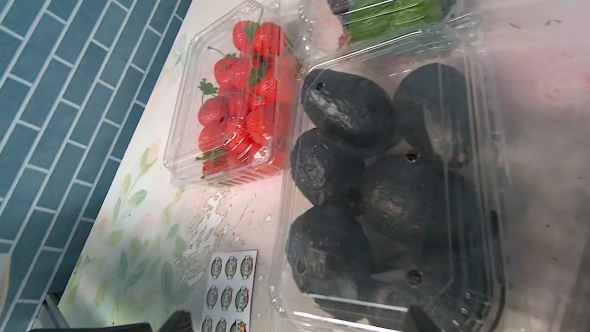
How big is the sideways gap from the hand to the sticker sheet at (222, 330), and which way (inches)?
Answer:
2.8 inches to the left
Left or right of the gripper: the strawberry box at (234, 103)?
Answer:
left
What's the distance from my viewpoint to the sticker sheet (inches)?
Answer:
around 13.4 inches
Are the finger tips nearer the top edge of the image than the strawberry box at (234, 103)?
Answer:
no
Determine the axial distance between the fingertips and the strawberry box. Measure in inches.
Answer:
around 10.7 inches
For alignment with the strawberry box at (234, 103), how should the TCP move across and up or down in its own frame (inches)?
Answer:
2.5 inches to the left, 1.6 inches down
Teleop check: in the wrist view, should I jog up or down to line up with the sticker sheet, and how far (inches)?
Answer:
9.3 inches down
